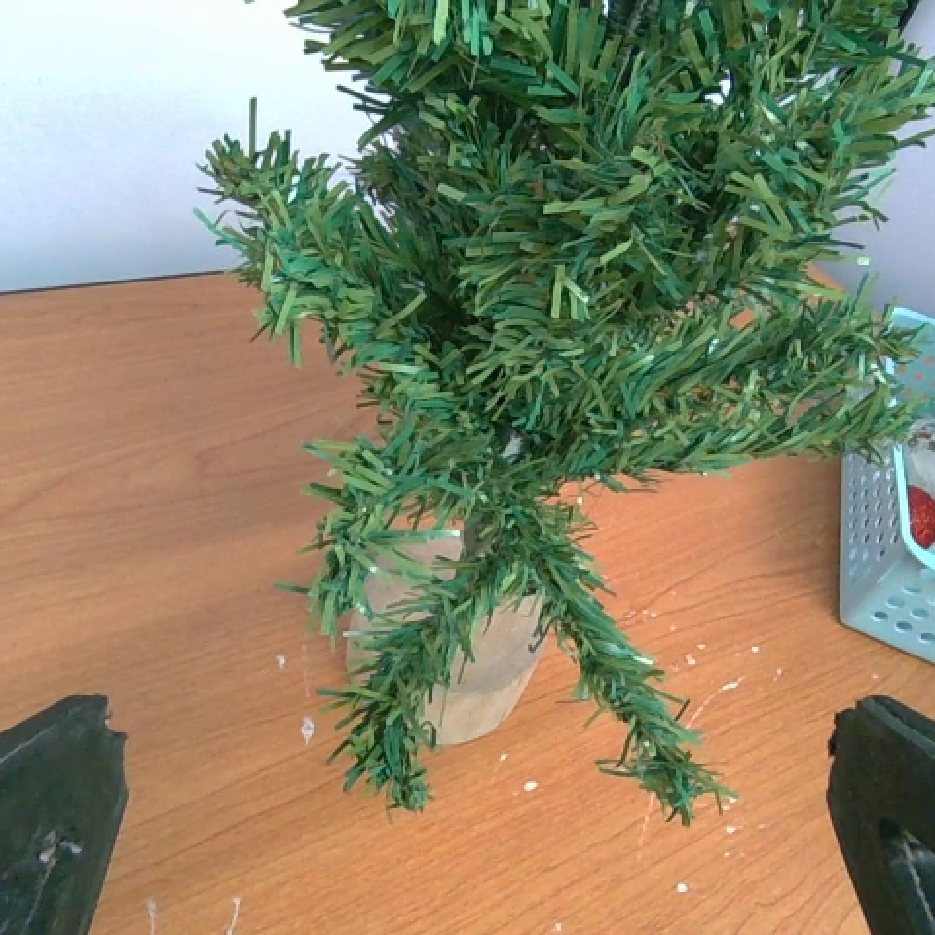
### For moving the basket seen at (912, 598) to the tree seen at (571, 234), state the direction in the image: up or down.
Up

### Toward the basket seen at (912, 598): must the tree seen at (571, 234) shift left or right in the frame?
Right

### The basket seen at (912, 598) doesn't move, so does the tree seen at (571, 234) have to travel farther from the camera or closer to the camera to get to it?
Farther

